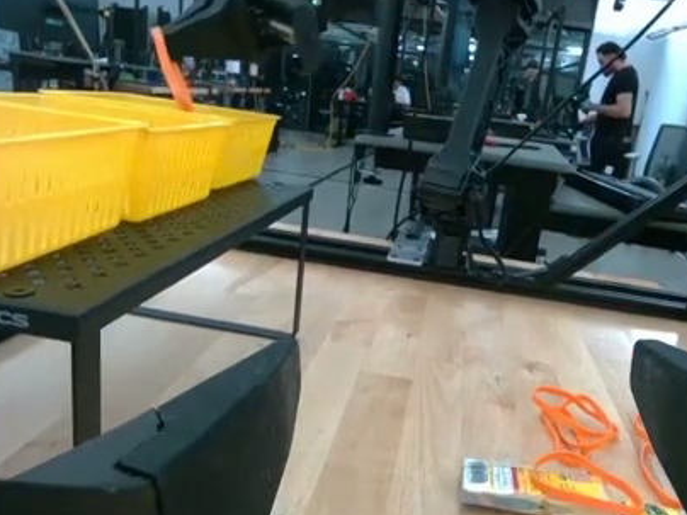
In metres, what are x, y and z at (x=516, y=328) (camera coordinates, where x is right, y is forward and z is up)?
(0.203, 0.625, -0.084)

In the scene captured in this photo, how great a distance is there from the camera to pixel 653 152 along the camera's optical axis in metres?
3.950

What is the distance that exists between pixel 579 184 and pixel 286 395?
1344mm

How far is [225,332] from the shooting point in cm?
56.1

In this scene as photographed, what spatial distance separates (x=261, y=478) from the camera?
0.289ft

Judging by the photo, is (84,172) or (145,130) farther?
(145,130)

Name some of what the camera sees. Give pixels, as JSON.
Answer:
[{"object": "band", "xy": [174, 75]}]

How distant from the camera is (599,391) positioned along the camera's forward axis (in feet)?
1.634

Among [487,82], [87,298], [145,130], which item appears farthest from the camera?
[487,82]

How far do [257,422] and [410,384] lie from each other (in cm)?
42.0

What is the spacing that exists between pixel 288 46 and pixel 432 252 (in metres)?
0.399

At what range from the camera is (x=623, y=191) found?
3.702 ft

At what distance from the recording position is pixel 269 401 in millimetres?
90

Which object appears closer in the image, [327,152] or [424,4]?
[424,4]

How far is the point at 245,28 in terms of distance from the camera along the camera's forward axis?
1.469 feet

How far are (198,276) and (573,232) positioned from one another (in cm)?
77.0

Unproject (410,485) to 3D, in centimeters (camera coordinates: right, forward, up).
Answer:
(4.5, 36.4, -15.3)

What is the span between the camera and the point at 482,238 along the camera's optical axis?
77.5cm
